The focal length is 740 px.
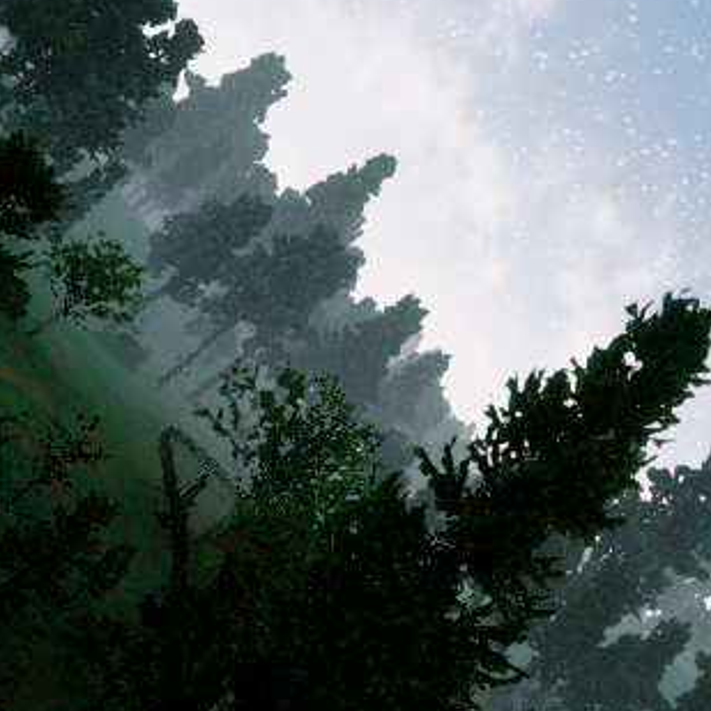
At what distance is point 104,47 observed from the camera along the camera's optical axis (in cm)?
8636

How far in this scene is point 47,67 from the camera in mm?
84964

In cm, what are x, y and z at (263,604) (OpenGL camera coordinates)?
(-215, -613, -1780)

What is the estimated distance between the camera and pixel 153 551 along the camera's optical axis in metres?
50.7

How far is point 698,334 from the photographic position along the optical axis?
18.9 metres

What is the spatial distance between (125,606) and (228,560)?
1734 centimetres

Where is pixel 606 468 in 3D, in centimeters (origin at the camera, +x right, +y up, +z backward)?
(661, -299, -1827)

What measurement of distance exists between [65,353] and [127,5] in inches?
1386

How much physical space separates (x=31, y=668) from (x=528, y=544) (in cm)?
2113

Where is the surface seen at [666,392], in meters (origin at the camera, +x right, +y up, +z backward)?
(8.21, -0.99, -18.37)

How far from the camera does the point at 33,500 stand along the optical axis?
42368mm

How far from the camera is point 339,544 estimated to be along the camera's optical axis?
61.8 feet

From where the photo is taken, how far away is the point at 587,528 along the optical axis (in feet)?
54.4

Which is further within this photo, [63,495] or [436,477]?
[63,495]

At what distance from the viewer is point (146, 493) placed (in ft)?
195

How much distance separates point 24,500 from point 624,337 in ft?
111

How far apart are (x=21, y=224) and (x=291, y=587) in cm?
1447

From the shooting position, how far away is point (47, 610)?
110 feet

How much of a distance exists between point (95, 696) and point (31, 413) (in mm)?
25869
